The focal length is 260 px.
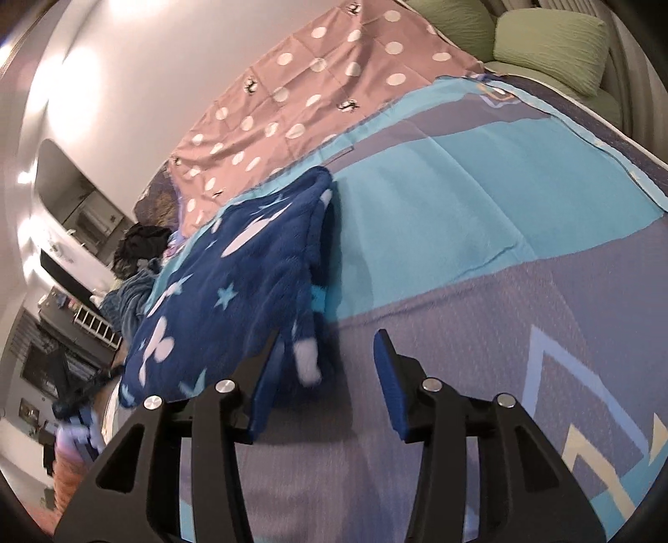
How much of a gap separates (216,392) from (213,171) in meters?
1.256

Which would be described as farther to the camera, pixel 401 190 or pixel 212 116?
pixel 212 116

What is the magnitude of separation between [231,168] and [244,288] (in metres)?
0.996

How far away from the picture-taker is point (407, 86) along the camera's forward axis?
0.642m

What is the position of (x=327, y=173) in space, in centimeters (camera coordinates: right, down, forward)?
(-0.4, -13.4, 33.3)

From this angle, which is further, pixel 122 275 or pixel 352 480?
pixel 122 275

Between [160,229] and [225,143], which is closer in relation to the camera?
[225,143]

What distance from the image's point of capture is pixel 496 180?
0.207m

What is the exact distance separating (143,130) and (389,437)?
1.825 metres

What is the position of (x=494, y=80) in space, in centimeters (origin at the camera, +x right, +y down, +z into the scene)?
(39.5, -45.8, 38.8)

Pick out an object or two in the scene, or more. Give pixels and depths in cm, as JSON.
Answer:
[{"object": "bed", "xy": [459, 201], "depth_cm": 20.9}]

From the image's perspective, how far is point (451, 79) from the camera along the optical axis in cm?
47.2

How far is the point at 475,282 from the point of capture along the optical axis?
0.511 feet

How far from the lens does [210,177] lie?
1088mm

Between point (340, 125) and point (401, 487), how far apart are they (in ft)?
2.755

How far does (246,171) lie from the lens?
2.862 ft

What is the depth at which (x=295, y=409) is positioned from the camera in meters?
0.165

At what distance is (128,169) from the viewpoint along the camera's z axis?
1280 mm
